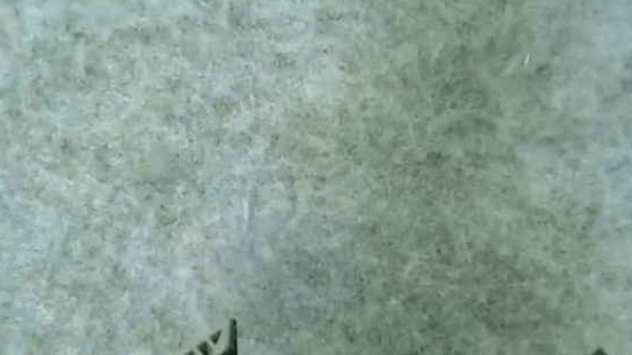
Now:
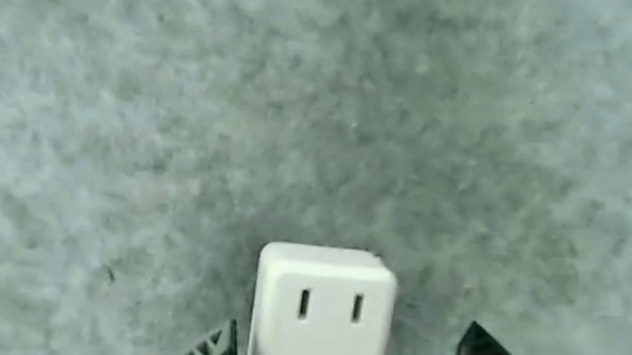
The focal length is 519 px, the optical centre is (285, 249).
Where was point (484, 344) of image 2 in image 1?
on the gripper
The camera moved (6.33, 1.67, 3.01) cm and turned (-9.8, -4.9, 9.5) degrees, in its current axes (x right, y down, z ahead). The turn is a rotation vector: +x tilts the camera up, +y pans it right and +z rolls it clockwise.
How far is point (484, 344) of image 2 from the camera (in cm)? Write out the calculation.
In image 1: it moves with the camera, so can't triangulate
Depth by eye ≈ 11.4 cm
